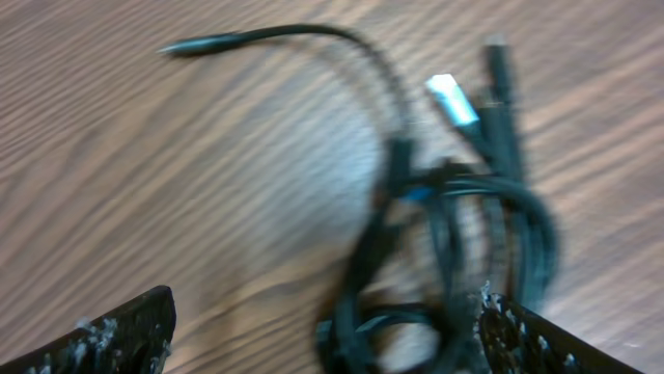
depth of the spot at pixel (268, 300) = 16.8 cm
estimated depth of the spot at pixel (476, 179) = 15.7 cm
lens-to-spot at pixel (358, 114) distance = 17.6 cm
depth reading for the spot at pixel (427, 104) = 17.4 cm
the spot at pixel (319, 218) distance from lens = 17.1 cm
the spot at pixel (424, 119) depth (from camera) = 17.3 cm
